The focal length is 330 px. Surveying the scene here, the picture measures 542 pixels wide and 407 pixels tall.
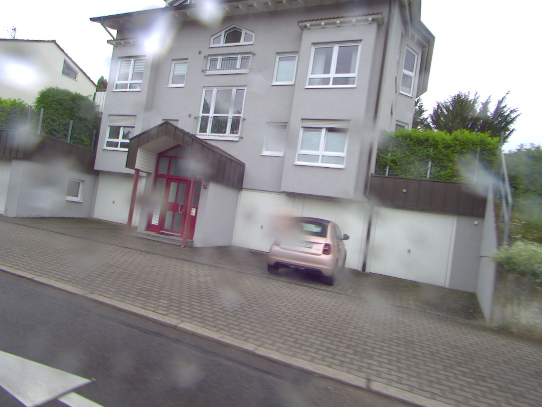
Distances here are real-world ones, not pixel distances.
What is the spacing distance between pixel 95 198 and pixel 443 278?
15.8 meters

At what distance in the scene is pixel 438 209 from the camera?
11083 millimetres

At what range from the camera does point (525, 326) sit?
604 centimetres

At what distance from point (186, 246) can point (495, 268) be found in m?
8.36

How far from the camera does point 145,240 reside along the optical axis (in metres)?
11.4

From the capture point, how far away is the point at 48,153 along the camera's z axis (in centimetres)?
1376

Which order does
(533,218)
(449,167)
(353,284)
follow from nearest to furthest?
1. (533,218)
2. (353,284)
3. (449,167)

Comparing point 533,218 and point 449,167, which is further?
point 449,167

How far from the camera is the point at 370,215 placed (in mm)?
11941

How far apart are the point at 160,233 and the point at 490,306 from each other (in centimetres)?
1017

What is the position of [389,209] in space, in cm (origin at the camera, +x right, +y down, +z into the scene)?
(408, 19, 1178)

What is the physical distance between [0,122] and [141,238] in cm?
946

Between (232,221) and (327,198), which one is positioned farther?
(232,221)

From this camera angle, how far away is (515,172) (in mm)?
8498

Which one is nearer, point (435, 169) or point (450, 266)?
point (450, 266)

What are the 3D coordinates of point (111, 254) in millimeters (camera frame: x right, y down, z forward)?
(-3982, 1213, 8115)

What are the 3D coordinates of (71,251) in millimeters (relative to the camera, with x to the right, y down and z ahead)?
(-4805, 1113, 7781)

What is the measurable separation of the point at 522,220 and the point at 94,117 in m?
17.7

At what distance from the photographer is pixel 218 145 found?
14349 millimetres

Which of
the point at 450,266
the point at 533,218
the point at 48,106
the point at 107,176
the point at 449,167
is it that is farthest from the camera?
the point at 107,176

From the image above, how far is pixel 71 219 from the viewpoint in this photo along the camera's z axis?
15.1m

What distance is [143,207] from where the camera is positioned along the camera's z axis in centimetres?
1257

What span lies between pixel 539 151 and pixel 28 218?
17.3 m
